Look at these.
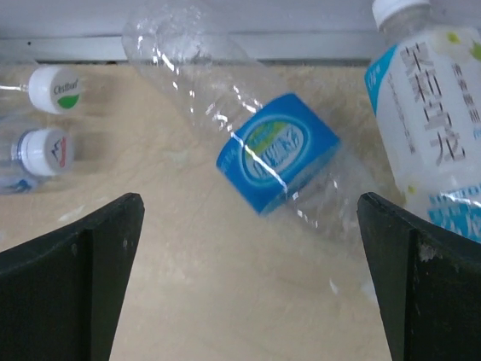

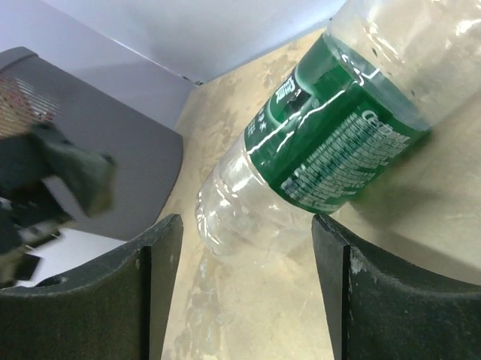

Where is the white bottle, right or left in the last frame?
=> right
